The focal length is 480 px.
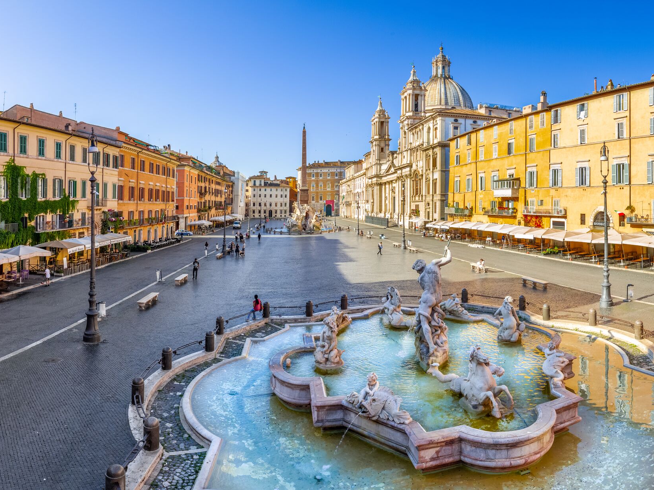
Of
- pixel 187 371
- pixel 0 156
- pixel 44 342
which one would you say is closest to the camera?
pixel 187 371

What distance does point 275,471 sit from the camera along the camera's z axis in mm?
7872

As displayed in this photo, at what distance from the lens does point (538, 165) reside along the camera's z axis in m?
46.6

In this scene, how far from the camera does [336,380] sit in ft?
37.7

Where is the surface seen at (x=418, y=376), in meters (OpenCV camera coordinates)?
(2.21, 3.21, 11.76)

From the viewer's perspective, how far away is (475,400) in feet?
31.7

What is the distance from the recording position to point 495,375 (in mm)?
10796

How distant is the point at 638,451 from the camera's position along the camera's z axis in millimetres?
8667

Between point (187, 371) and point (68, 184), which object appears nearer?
point (187, 371)

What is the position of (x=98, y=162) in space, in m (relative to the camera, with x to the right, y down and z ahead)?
(-18.56, -6.74, 37.50)

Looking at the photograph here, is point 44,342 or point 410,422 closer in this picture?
point 410,422

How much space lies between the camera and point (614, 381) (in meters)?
11.9

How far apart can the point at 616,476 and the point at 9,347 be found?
1563 centimetres

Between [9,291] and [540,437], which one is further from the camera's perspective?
[9,291]

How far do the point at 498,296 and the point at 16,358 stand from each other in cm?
1944

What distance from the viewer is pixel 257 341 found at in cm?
1473

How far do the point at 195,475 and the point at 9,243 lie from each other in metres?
26.3

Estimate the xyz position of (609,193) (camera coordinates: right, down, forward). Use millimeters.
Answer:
(22016, -4011, 38967)

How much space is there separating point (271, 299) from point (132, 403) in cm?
1261

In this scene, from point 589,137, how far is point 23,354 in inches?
1679

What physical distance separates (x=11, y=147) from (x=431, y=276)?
26797mm

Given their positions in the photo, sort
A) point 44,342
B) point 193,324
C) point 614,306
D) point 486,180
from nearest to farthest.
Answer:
1. point 44,342
2. point 193,324
3. point 614,306
4. point 486,180

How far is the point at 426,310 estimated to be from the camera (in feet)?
42.5
